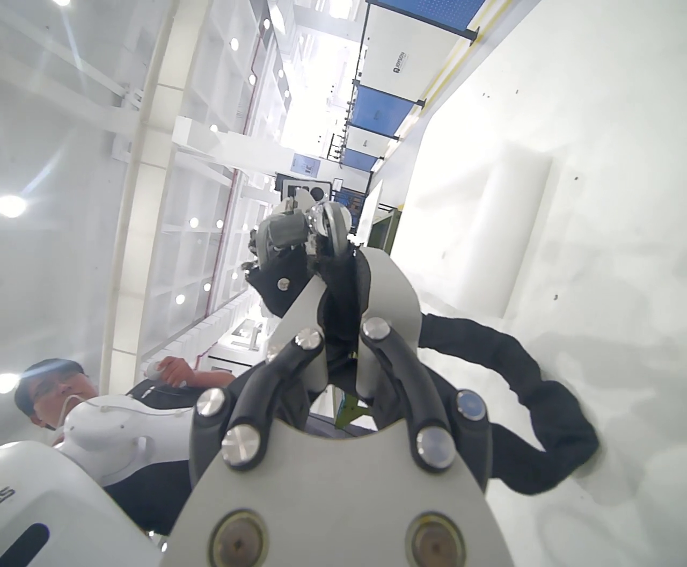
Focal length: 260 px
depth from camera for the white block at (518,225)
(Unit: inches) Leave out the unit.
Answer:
9.0
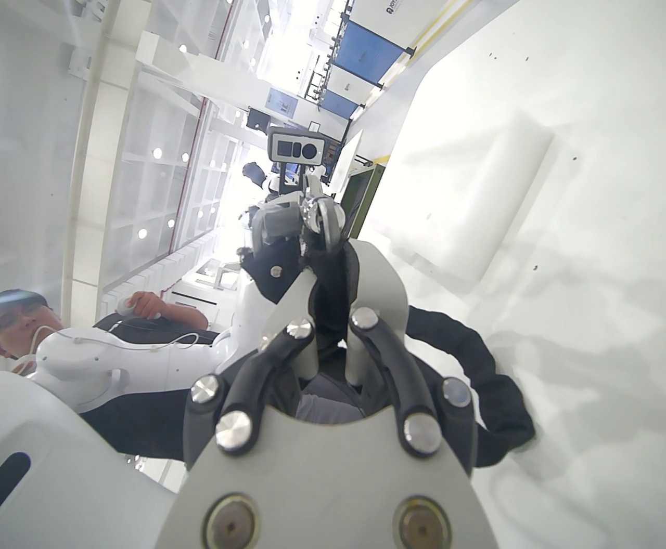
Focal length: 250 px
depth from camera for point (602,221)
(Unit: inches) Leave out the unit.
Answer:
6.4
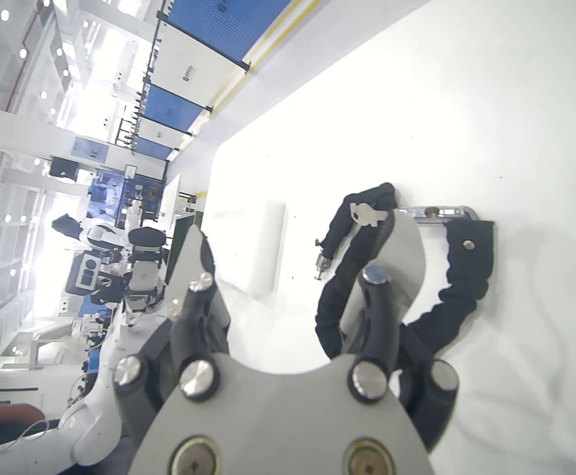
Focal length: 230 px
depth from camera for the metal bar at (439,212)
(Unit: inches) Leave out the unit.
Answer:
7.5
